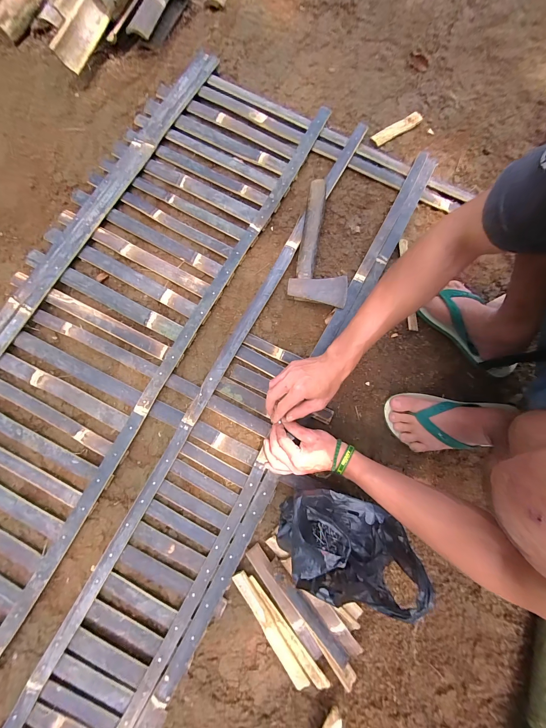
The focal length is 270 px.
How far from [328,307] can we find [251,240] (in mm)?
222

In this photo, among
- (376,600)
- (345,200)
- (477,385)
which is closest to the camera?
(376,600)

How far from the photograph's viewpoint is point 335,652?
1.504 feet

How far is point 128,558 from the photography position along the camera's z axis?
18.50 inches

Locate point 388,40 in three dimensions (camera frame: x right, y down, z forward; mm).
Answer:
(307, -864, 715)

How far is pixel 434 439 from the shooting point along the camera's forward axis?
50.4cm

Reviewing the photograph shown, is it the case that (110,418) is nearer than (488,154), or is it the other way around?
(110,418)

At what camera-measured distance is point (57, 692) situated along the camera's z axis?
16.85 inches

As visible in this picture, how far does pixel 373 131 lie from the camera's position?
0.660 metres

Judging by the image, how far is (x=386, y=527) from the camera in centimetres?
44.1

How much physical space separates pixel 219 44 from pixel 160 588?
1240 mm

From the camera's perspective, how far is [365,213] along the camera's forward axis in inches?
24.63

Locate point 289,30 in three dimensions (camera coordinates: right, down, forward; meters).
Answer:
(0.044, -0.883, 0.711)

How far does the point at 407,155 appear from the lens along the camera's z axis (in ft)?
2.146

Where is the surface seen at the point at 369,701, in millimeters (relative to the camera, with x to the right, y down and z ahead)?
(165, 575, 456)

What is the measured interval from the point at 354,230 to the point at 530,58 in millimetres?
746

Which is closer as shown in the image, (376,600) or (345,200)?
(376,600)

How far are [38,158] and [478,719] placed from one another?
1.444 m

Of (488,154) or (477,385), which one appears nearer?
(477,385)

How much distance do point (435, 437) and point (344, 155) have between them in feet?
2.135

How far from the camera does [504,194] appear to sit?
274 millimetres

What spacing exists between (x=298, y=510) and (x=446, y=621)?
1.253ft

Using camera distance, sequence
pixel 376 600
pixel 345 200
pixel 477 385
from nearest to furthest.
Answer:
1. pixel 376 600
2. pixel 477 385
3. pixel 345 200
